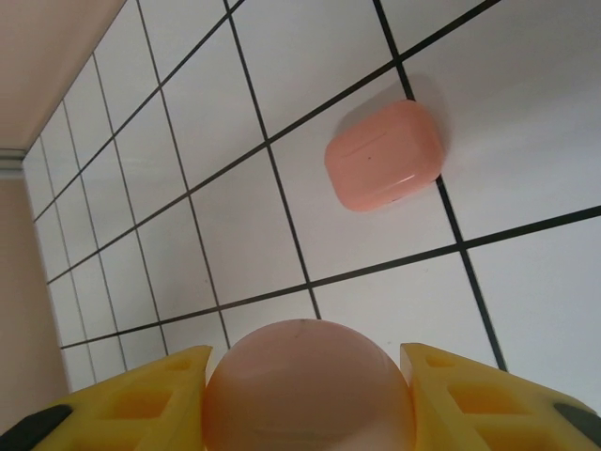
From the viewpoint of this shot, is the peach charging case at [387, 158] under 40 cm away? Write 1 for yes and 0 for no. Answer: 1
How much farther from the viewer is the spot at [255, 285] than the spot at [397, 285]? No need to be exact. Answer: 7 cm
Please verify whether the lens is less than 26 cm from the spot at [567, 37]. Write 1 for yes and 0 for no. Answer: 1
does the camera sit more than 100 cm from the spot at [15, 65]
Write 1 for yes and 0 for no. Answer: 0
In the actual world, the peach charging case at [387, 158] is how far from the spot at [567, 37]? No need to be exact. Answer: 8 cm
Depth to the spot at [279, 317], please. No need to be exact. Answer: 26 cm
What is the true 3D distance from the spot at [15, 65] to the spot at [397, 285]? No need to be exact. Answer: 51 cm
